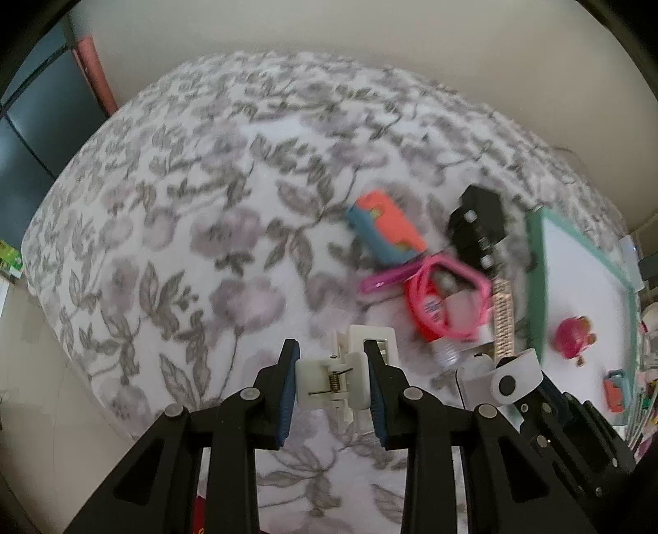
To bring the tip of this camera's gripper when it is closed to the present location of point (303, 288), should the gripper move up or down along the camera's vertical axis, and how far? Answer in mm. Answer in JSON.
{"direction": "up", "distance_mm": 30}

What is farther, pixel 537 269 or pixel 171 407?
pixel 537 269

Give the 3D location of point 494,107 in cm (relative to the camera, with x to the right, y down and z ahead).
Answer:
(34.2, -35.8, 33.9)

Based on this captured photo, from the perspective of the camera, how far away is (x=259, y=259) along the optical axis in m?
0.21

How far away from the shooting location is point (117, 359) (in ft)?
0.57

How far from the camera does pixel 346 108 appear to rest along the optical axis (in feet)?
0.96

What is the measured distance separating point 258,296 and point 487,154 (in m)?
0.35

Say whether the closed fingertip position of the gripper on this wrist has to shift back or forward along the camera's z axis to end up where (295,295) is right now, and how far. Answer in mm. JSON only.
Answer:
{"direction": "forward", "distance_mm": 70}

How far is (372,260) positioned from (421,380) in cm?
10.8

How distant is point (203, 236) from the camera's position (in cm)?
21.8

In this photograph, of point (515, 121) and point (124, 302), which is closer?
point (124, 302)

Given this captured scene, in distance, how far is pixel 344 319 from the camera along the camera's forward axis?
0.640 ft

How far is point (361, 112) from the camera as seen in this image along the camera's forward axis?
11.34 inches

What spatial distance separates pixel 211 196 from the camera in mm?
236

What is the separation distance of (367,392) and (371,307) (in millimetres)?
108

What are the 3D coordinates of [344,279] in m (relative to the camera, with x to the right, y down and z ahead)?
(0.013, -0.003, 0.206)

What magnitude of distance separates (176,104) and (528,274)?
2.005ft

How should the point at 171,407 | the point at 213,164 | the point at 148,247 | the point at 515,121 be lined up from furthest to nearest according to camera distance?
1. the point at 515,121
2. the point at 213,164
3. the point at 148,247
4. the point at 171,407

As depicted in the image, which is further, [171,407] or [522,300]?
[522,300]

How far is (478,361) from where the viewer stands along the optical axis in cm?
12.4

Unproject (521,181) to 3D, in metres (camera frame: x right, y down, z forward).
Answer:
(0.275, -0.143, 0.259)

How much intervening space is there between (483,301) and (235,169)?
0.27 metres

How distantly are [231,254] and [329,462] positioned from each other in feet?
0.63

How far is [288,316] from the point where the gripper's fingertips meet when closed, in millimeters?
71

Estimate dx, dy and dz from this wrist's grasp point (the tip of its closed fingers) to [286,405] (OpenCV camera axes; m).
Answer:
(-0.014, 0.008, -0.051)

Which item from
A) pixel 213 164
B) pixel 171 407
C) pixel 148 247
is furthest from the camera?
pixel 213 164

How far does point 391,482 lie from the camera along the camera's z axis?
0.15m
